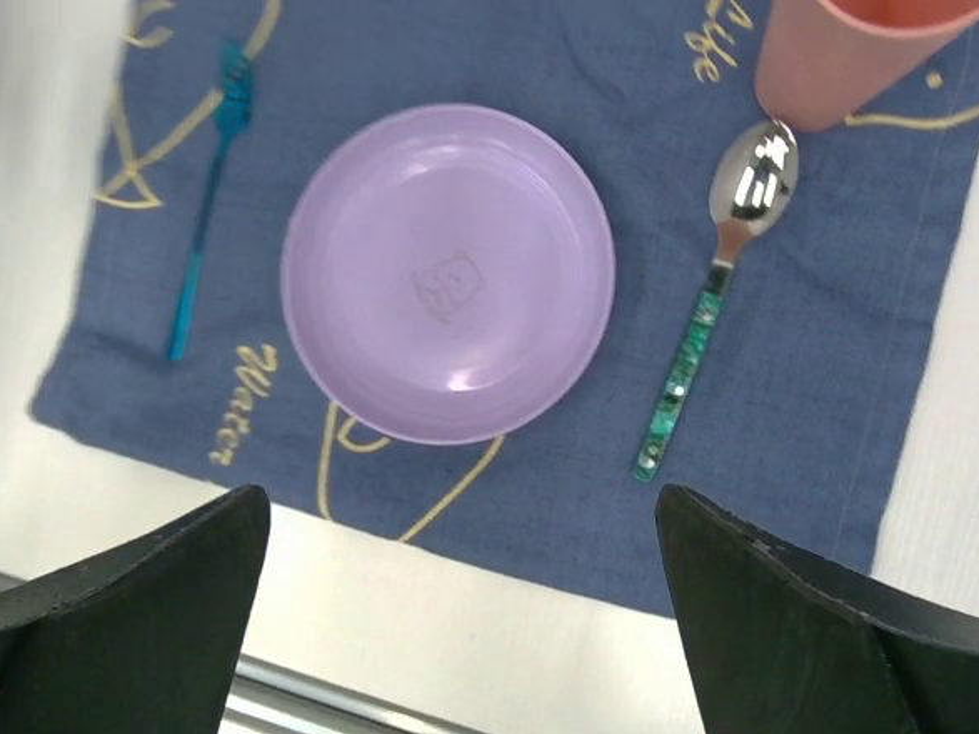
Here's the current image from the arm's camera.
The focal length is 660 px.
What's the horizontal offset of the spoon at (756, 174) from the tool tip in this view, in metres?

Right 0.157 m.

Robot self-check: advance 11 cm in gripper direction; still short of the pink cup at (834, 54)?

Yes.

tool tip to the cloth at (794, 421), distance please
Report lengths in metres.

~0.294 m.

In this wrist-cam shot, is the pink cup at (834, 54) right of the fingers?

Yes.

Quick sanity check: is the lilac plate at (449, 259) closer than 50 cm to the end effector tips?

Yes.

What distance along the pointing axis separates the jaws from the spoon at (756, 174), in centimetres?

~24.3 cm.

